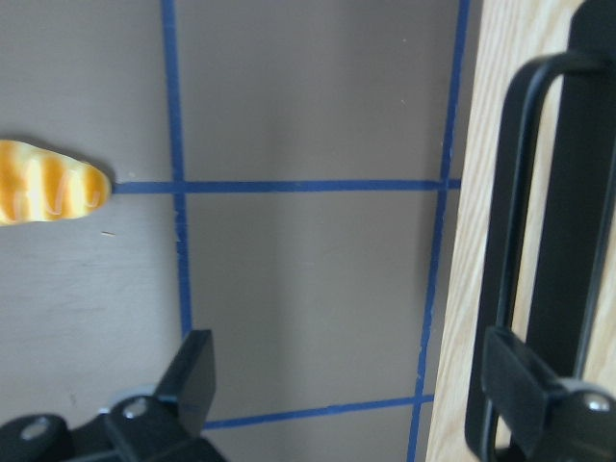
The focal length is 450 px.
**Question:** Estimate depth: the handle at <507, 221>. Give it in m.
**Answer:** ~0.160 m

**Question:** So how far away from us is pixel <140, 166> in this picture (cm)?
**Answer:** ~35.7 cm

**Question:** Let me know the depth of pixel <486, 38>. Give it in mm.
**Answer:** ~253 mm

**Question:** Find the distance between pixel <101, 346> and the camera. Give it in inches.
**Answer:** ~15.4 in

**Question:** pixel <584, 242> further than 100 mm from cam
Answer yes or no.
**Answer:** yes

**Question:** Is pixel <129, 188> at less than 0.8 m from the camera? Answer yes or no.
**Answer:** yes

